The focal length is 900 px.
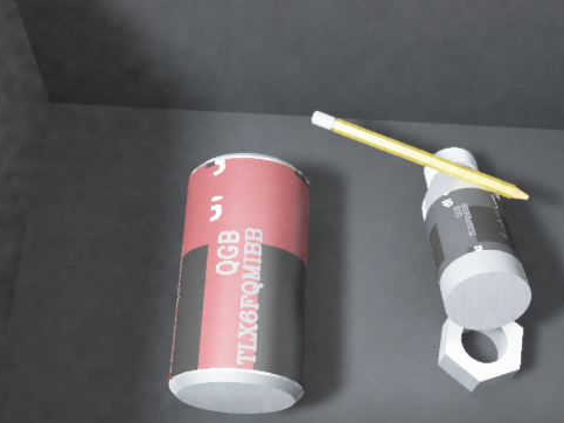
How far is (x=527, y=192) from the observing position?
53.8 cm

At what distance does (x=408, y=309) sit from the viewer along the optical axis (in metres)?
0.50

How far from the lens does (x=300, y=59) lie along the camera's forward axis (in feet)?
1.65

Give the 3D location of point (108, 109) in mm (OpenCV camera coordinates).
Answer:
(-107, -63, 552)

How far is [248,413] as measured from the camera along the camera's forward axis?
1.529 ft

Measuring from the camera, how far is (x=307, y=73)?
51.5cm

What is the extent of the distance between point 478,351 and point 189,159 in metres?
0.20

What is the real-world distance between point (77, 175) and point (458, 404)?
0.25 m

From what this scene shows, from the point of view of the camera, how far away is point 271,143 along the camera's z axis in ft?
1.79

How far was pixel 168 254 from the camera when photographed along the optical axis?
51.1 centimetres

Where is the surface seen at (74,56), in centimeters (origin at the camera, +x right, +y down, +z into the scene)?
(-11.8, -8.8, 50.9)

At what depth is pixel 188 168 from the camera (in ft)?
1.76
